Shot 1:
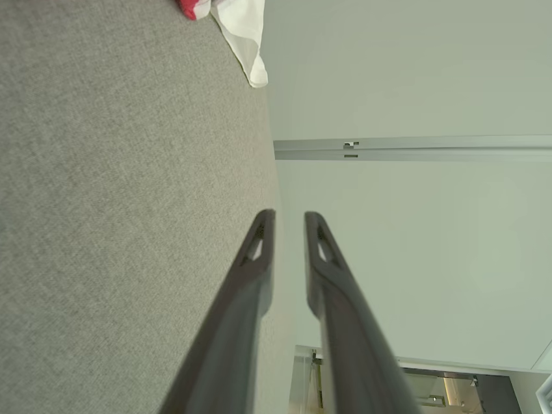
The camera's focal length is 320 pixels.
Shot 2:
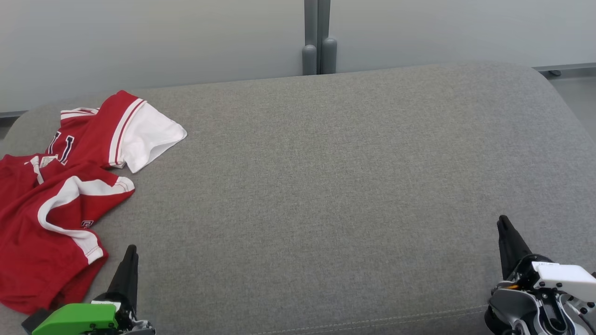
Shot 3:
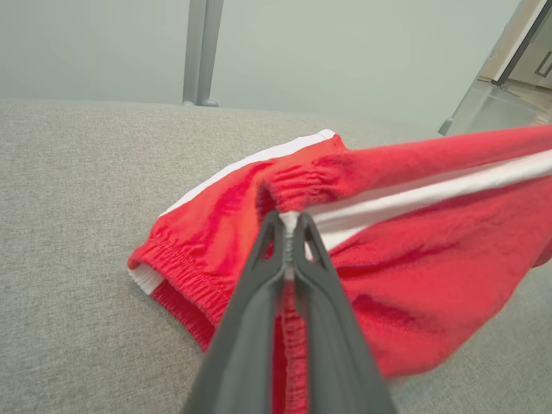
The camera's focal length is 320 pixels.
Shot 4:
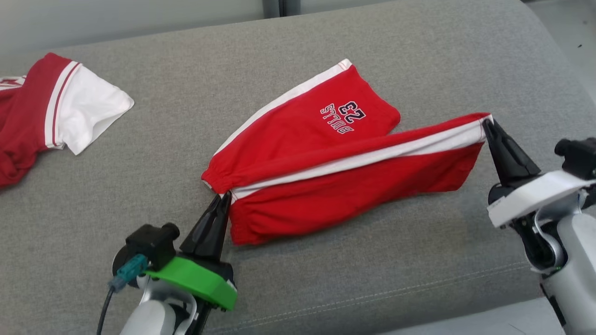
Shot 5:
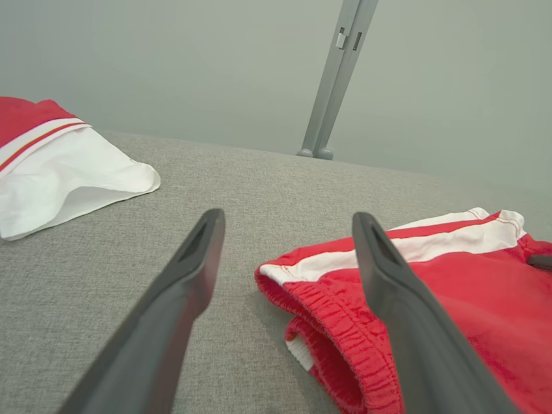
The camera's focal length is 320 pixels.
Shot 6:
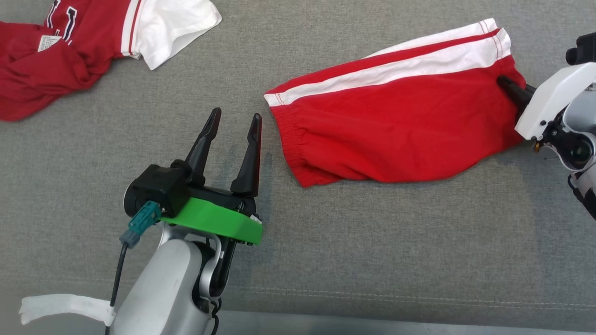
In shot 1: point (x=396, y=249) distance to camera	95.6 centimeters
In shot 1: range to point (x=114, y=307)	14.0 centimeters
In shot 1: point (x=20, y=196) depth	9.8 centimeters
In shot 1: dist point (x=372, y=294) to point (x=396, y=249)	22.8 centimeters
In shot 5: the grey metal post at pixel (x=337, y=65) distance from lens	62.8 centimeters
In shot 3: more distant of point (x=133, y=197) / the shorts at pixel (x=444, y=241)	point (x=133, y=197)
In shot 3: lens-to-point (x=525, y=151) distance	18.6 centimeters
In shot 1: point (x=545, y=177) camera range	73.1 centimeters
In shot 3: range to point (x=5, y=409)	12.6 centimeters
